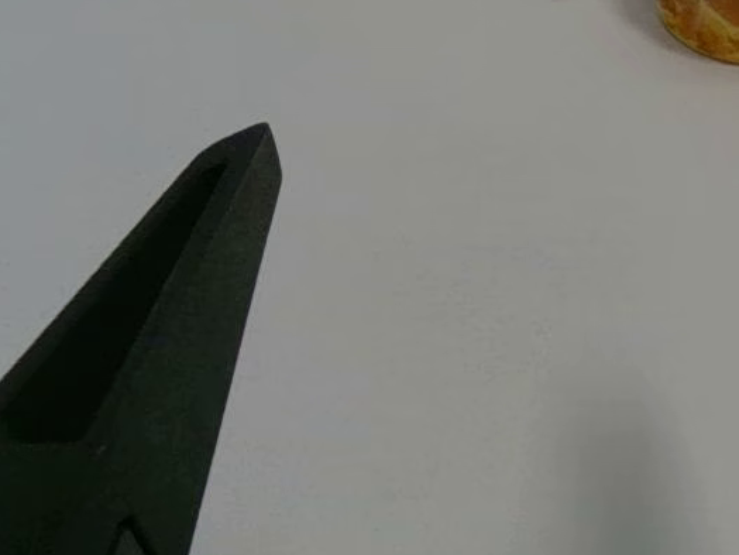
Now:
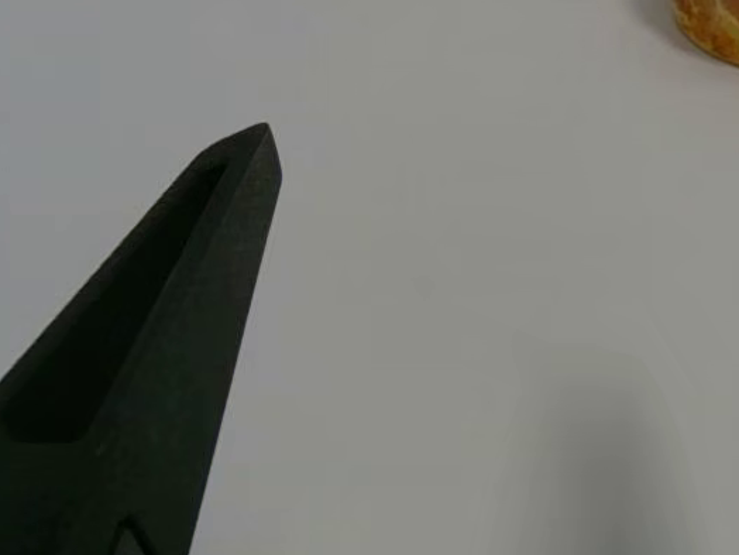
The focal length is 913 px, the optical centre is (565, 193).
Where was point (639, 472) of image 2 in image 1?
[634, 472]
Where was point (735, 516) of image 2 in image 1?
[731, 512]
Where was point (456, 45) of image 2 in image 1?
[442, 53]
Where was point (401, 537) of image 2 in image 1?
[398, 546]
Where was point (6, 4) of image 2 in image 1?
out of view
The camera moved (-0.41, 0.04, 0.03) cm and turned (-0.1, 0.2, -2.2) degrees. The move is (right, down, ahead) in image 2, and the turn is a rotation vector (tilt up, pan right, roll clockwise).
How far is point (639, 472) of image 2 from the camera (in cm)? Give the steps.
In image 1: (634, 472)
Lens distortion: small
With the camera's turn undone = (634, 472) rotated by (0.1, -0.2, 2.2) degrees = (620, 473)
Shift in x = 620 - 639 = -19 px
Pixels from centre = 620 - 565 = 55 px
Depth = (focal length * move right - pixels from centre * move ahead) / shift = (913 * (-0.41) - 55 * 0.03) / (-19) = (-374.33 - 1.65) / (-19) = -375.98 / (-19) = 19.8 cm
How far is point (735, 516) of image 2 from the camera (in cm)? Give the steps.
In image 1: (731, 512)
Lens distortion: small
With the camera's turn undone = (731, 512) rotated by (0.1, -0.2, 2.2) degrees = (715, 516)
Shift in x = 715 - 735 = -20 px
Pixels from centre = 715 - 565 = 150 px
Depth = (focal length * move right - pixels from centre * move ahead) / shift = (913 * (-0.41) - 150 * 0.03) / (-20) = (-374.33 - 4.5) / (-20) = -378.83 / (-20) = 18.9 cm
